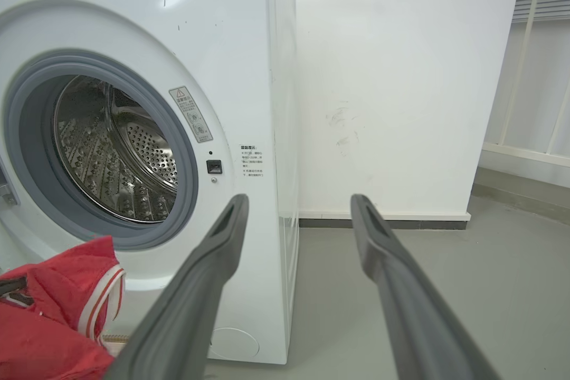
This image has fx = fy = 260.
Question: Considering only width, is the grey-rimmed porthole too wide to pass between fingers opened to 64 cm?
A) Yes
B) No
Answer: B

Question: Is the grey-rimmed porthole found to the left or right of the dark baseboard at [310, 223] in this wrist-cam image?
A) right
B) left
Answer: B

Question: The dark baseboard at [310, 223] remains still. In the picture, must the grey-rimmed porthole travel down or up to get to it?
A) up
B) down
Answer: B

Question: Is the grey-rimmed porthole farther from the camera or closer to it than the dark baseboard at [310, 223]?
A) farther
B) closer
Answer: B

